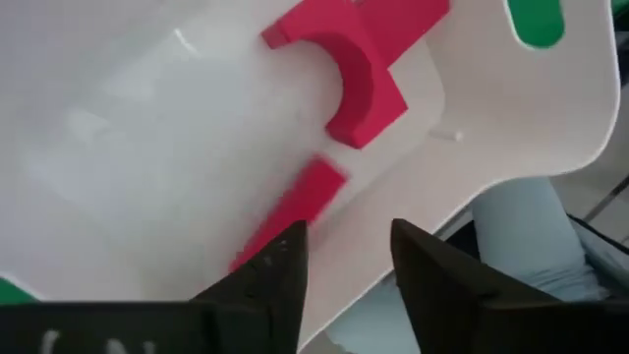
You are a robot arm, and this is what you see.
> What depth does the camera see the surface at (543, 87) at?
13.7 cm
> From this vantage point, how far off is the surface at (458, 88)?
17.2 cm
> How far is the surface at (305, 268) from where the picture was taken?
9.1 cm
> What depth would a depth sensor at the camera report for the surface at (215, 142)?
14.6 cm
